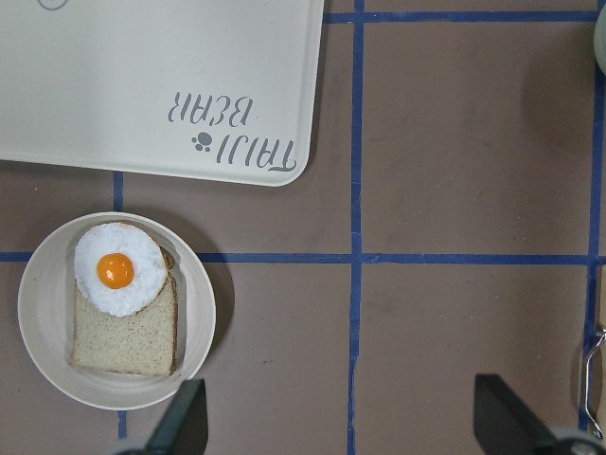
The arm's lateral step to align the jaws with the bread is 18.4 cm left.
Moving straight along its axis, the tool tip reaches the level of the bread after 27.8 cm.
